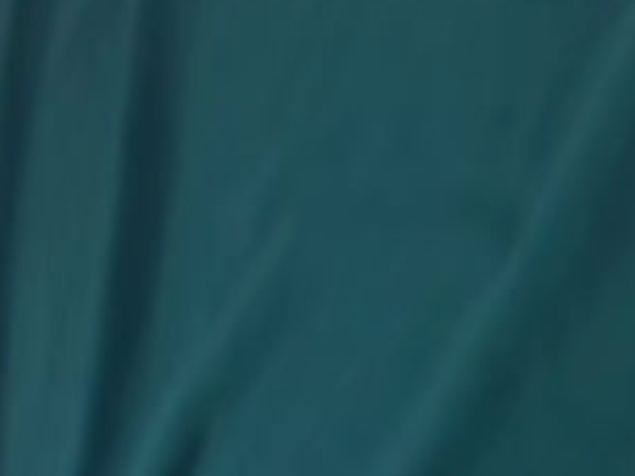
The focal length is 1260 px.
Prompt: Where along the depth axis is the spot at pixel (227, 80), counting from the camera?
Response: around 0.438 m

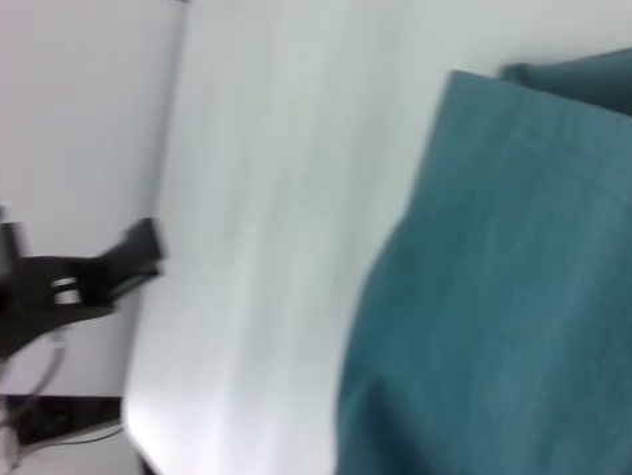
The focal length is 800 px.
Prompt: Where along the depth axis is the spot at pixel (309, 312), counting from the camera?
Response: around 0.500 m

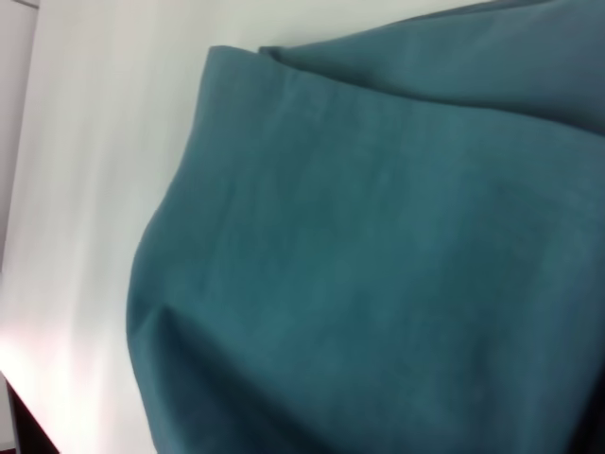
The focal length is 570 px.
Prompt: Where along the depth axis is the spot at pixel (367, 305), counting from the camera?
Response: around 0.245 m

